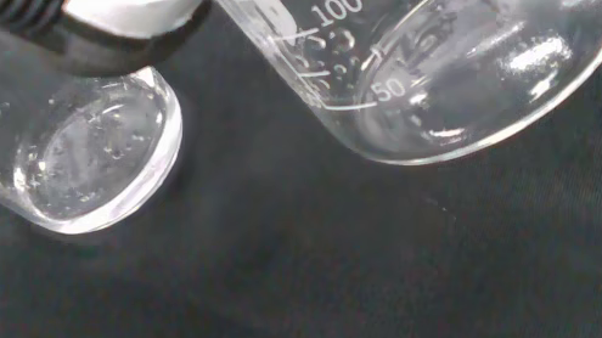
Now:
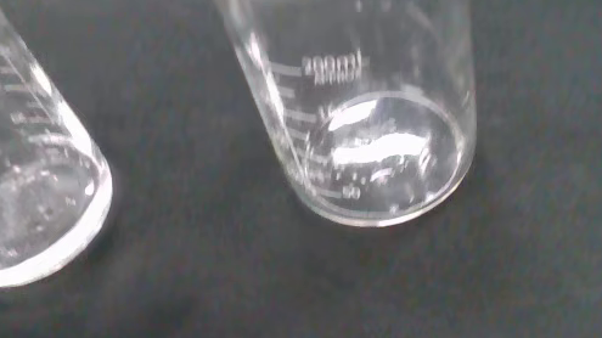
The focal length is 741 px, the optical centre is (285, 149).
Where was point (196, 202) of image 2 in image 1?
[273, 124]
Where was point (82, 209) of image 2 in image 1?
[153, 144]
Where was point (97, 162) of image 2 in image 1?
[162, 91]
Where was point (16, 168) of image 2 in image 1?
[78, 109]
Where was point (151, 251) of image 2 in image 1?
[231, 182]
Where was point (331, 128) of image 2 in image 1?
moved
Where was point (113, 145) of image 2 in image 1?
[178, 71]
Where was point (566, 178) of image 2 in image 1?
out of view
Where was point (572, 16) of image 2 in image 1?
out of view
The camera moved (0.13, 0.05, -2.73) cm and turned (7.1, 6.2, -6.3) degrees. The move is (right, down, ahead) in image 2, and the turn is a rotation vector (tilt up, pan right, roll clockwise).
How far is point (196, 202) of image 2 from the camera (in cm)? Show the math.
Same point in image 1: (273, 124)
Lens distortion: small
Corrected for the turn = (273, 124) rotated by (-7.1, -6.2, 6.3) degrees = (190, 210)
Shift in y = 210 − 202 = 8 px, too small to triangulate
Depth by eye ≈ 25.9 cm
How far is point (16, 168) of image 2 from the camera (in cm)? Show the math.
Same point in image 1: (78, 109)
Lens distortion: small
Corrected for the turn = (78, 109) rotated by (-7.1, -6.2, 6.3) degrees = (-10, 173)
Shift in x = -10 − 16 = -26 px
Pixels from centre = -10 − 285 = -295 px
Depth = (focal length × move right − pixels from centre × move ahead) / shift = (741 × 0.13 − (-295) × (-2.73)) / (-26) = (96.33 − 805.35) / (-26) = -709.02 / (-26) = 27.3 cm
